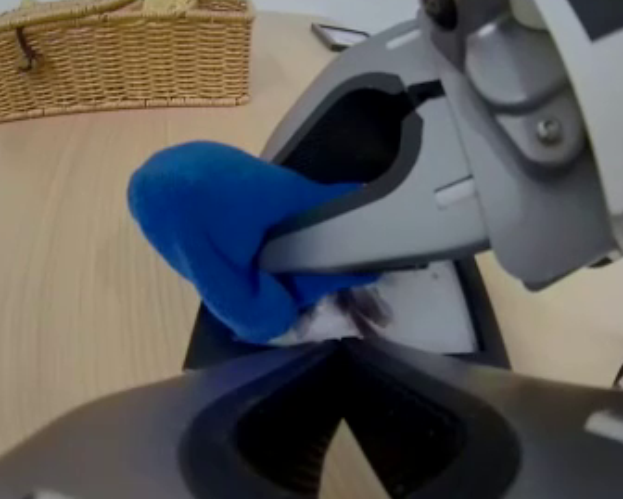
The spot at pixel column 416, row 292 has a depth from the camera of 145 millimeters.
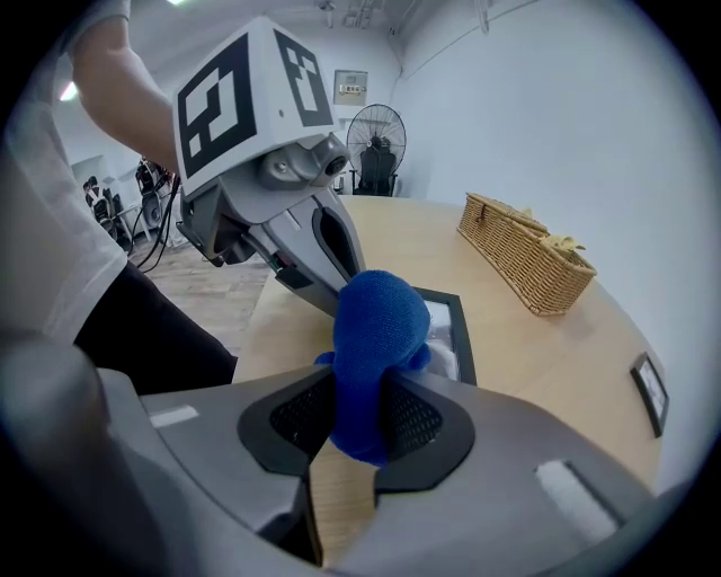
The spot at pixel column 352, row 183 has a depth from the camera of 2269 millimeters.
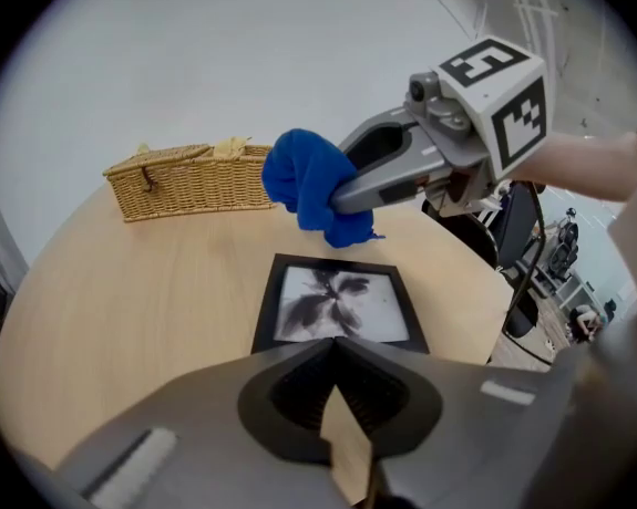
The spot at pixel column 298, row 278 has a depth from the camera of 170 millimeters.
